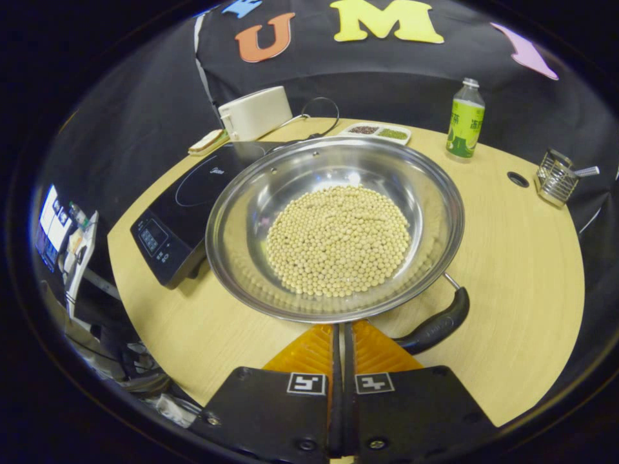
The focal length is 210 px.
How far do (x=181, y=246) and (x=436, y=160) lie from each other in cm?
48.4

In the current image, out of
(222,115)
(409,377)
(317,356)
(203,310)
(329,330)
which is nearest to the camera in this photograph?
(409,377)

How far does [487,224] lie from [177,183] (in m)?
0.59

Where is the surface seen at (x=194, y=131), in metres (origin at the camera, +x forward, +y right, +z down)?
(0.805, -0.596, -0.560)

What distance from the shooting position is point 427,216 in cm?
18.9

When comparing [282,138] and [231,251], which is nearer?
[231,251]

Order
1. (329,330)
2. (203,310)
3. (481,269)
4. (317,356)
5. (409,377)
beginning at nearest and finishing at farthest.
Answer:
(409,377)
(317,356)
(329,330)
(481,269)
(203,310)

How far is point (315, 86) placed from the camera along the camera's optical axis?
1.983 feet

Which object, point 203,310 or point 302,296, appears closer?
point 302,296

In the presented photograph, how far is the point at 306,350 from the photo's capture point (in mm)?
97

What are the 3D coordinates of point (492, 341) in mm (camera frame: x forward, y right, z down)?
(119, 182, 129)

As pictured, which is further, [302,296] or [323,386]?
[302,296]

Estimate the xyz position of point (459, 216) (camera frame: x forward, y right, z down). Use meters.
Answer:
(0.139, 0.123, -0.016)

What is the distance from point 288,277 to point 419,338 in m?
0.14

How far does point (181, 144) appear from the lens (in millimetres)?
823

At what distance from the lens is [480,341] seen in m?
0.13

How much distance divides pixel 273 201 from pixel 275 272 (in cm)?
10.9

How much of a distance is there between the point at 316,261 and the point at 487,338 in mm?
212

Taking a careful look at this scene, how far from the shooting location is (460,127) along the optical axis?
26.1cm

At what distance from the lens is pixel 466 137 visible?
268 millimetres

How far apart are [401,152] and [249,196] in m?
0.20

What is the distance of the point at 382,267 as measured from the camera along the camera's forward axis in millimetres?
192

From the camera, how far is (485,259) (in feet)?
0.60
